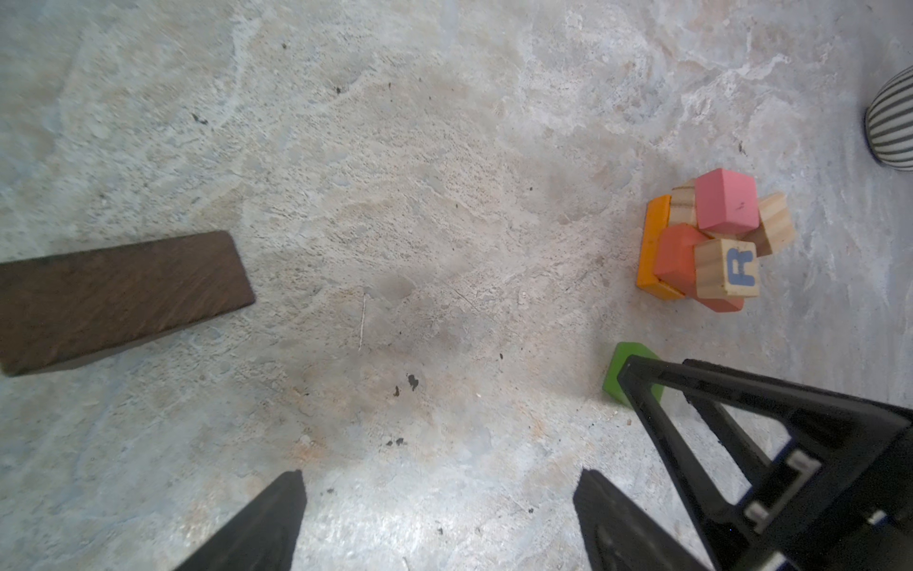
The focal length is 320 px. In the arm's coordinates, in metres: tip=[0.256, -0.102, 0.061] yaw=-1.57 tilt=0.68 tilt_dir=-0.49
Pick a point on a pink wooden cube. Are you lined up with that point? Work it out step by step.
Pink wooden cube: pixel (724, 189)
Where the gripper would land if lowered vertically: (394, 437)
Offset right in the image ~ 0.174 m
Offset up in the image ~ 0.120 m
Image right, in the arm's axes = (cos(yaw), sin(yaw)) = (cos(-1.57), sin(-1.57)) = (0.001, -1.000)
Image up, in the arm's axes = (-sin(yaw), cos(yaw)) = (1.000, 0.001)
Move = offset right * image right + offset up * image up = 0.174 * (0.001, -1.000) + 0.120 * (1.000, 0.001) = (0.120, -0.174) m
Target = tip + move = (0.256, -0.102) + (0.120, -0.174) = (0.376, -0.276) m
Length of the move = sqrt(0.120**2 + (-0.174)**2) = 0.211 m
Lined up (within 0.02 m)? 0.211 >= 0.02, so no
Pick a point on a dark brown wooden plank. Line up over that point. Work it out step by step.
Dark brown wooden plank: pixel (83, 304)
Where the gripper would land if lowered vertically: (394, 437)
Offset right in the image ~ -0.102 m
Offset up in the image ~ 0.051 m
Image right, in the arm's axes = (cos(yaw), sin(yaw)) = (cos(-1.57), sin(-1.57)) = (0.001, -1.000)
Image up, in the arm's axes = (-sin(yaw), cos(yaw)) = (1.000, 0.001)
Move = offset right * image right + offset up * image up = -0.102 * (0.001, -1.000) + 0.051 * (1.000, 0.001) = (0.051, 0.102) m
Target = tip + move = (0.256, -0.102) + (0.051, 0.102) = (0.307, 0.000) m
Length of the move = sqrt(0.051**2 + 0.102**2) = 0.114 m
Lined up before the move (within 0.02 m)? 0.114 >= 0.02, so no
